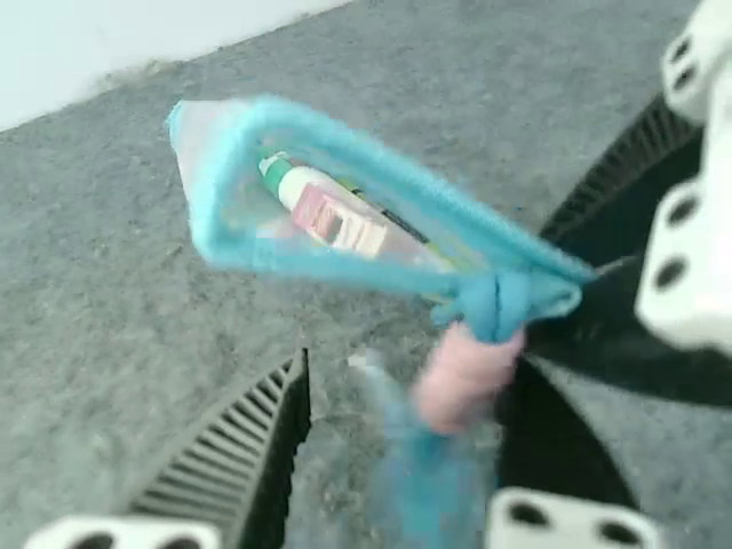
what depth is the point at (x=169, y=339) at
Answer: The camera is 25.2 cm from the point at (x=169, y=339).
what is distance of the point at (x=220, y=33) to the camera
Answer: Close to 43.4 cm.
Of the two, the point at (x=198, y=395) and the point at (x=397, y=24), which is closest to the camera?
Answer: The point at (x=198, y=395) is nearer the lens.
In the actual world, the point at (x=220, y=33) is how far from the point at (x=169, y=339)?
Answer: About 29.8 cm, straight-line.
Which is nearest the camera out of the point at (x=185, y=492) and the point at (x=90, y=248)?
Answer: That would be the point at (x=185, y=492).
Length of the straight line joining the point at (x=126, y=261) and the point at (x=198, y=395)?
Answer: Approximately 10.1 cm.
What's the 3D distance the point at (x=90, y=248) to the point at (x=397, y=24)?
Answer: Roughly 28.2 cm in a straight line.
